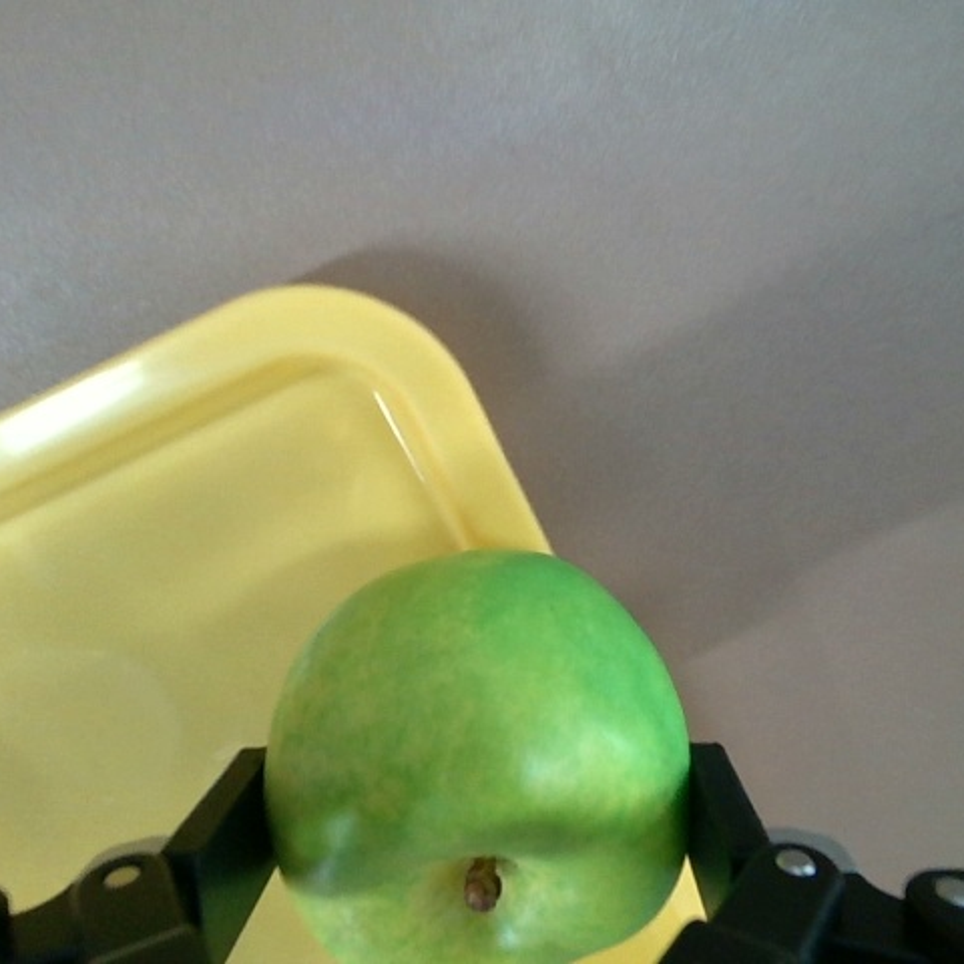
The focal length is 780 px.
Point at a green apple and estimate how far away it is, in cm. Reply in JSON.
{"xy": [476, 764], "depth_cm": 12.7}
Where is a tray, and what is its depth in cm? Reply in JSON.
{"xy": [115, 561], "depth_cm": 20.1}
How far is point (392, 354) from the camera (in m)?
0.165
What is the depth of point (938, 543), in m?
0.228
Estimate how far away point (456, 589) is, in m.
0.147
